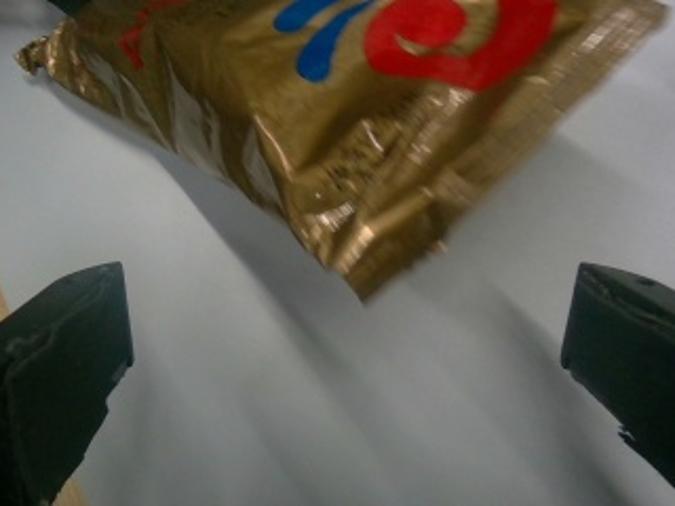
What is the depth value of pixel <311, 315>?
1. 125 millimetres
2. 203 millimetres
1.
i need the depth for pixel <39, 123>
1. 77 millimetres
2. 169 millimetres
2.
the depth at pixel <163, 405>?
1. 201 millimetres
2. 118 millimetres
2.
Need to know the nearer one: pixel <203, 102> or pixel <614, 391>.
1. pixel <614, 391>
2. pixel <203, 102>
1.
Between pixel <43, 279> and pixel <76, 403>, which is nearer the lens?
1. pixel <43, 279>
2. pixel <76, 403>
2.
